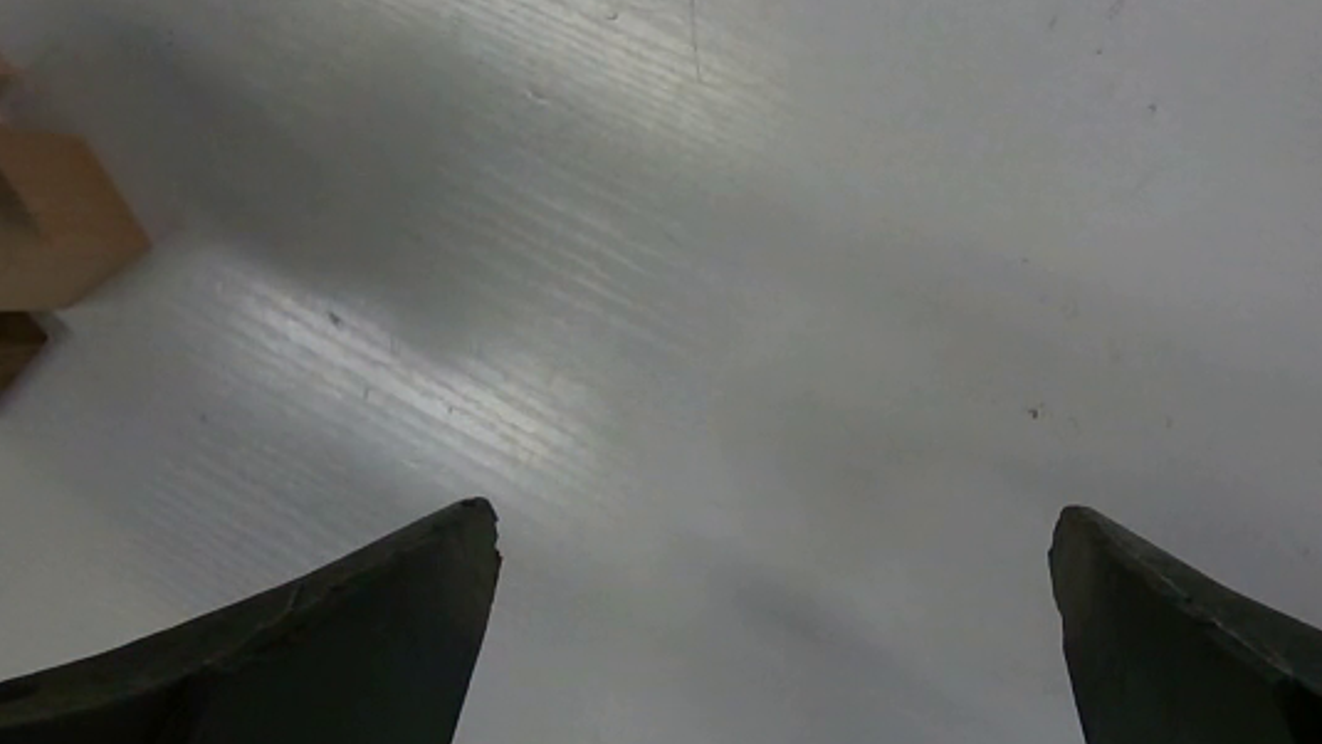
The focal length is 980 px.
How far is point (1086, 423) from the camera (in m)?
0.22
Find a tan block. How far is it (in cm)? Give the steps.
Pixel: (70, 231)
Opposite edges: (71, 137), (71, 302)
Size in pixels = 302 − 137 = 165 px
Actual size ≈ 3.8 cm
Distance from the camera = focal length × actual size ÷ size in pixels = 980 × 3.8 ÷ 165 = 22.6 cm
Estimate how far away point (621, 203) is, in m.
0.22
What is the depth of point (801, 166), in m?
0.21
